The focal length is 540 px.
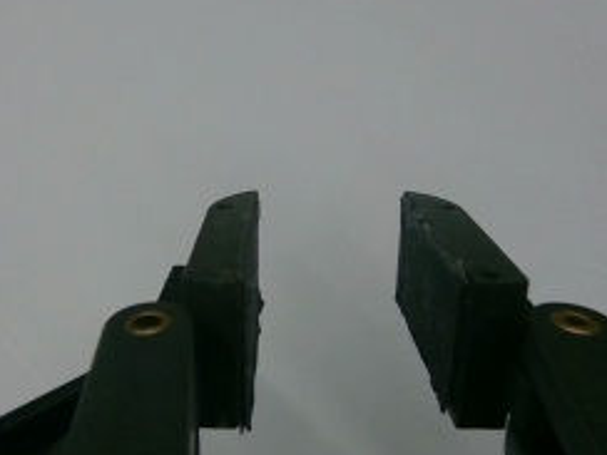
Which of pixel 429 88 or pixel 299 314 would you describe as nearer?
pixel 299 314

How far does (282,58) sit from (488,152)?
3.71 inches

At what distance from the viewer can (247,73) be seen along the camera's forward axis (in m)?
0.224

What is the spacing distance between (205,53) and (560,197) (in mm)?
153

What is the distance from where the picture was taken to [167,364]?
0.209 ft

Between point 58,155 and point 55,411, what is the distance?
153 millimetres

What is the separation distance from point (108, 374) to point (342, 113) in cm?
16.6

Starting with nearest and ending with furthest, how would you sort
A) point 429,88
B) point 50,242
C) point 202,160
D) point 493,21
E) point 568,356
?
point 568,356
point 50,242
point 202,160
point 429,88
point 493,21

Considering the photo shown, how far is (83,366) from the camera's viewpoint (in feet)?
0.503

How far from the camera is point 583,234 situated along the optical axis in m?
0.181

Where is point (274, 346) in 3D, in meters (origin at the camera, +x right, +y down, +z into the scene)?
(-0.008, 0.034, 0.158)

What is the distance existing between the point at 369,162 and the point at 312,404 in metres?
0.089

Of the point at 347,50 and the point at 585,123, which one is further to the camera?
the point at 347,50

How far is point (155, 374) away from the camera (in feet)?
0.204

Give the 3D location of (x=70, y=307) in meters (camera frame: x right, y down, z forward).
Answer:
(-0.071, 0.024, 0.163)

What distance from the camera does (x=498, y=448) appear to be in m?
0.143

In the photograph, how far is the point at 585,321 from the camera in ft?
0.239

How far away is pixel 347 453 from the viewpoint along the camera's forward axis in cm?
14.2

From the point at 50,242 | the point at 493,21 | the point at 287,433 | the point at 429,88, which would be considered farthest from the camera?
the point at 493,21

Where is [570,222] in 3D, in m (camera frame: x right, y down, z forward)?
(0.089, -0.002, 0.183)

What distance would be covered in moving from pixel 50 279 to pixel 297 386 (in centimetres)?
8.4

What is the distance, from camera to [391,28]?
24.2cm

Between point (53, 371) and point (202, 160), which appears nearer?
point (53, 371)
